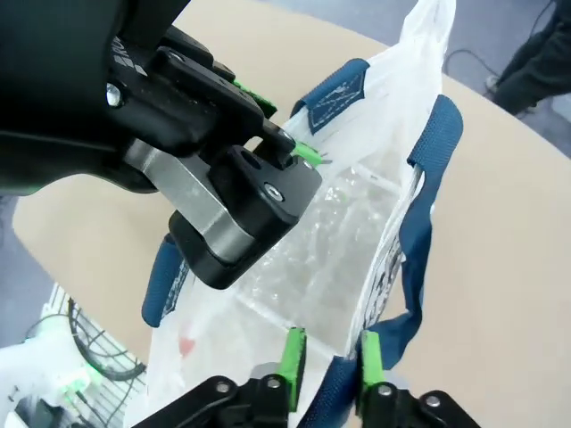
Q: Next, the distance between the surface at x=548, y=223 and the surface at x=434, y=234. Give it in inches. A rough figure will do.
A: 9
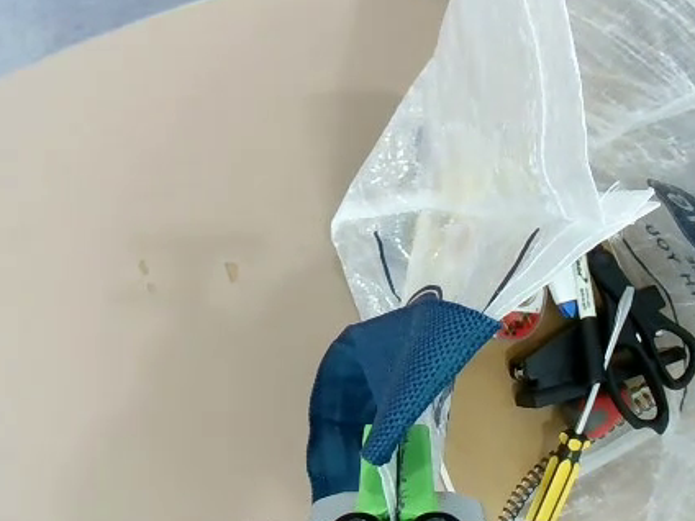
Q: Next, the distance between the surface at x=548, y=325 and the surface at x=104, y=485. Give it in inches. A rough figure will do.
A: 13
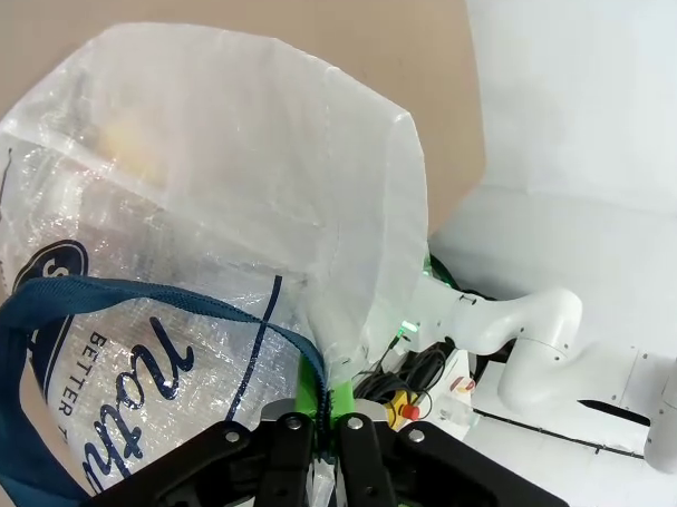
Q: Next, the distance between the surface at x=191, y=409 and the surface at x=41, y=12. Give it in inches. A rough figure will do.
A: 11
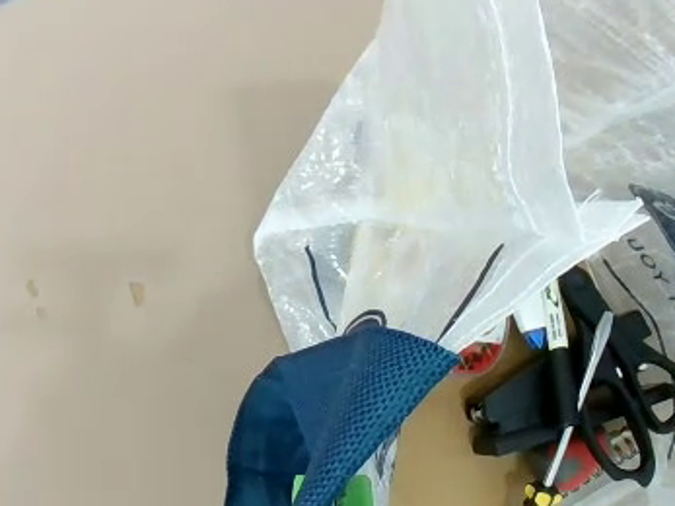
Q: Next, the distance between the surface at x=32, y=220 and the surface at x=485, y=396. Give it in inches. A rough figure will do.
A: 10
